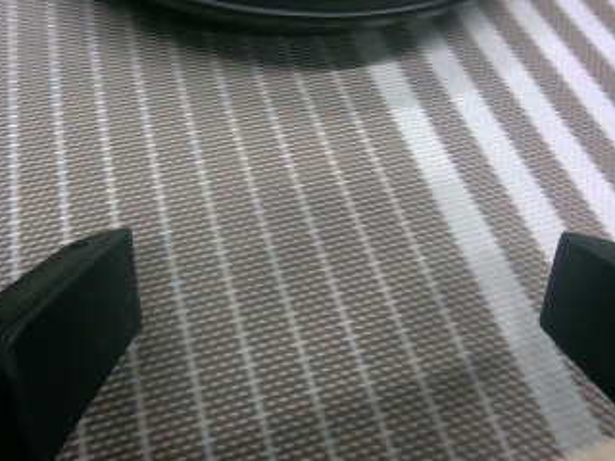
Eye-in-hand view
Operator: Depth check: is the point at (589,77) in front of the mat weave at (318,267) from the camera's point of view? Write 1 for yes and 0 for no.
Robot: 0
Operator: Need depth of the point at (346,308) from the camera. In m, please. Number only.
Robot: 0.106
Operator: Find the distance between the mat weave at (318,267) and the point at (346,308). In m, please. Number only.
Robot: 0.013
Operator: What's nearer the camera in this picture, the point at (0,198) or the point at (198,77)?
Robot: point at (0,198)
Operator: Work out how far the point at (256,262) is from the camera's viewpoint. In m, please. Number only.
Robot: 0.109
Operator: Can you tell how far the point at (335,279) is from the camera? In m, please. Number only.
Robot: 0.109
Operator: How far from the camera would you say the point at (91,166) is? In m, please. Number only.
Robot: 0.119
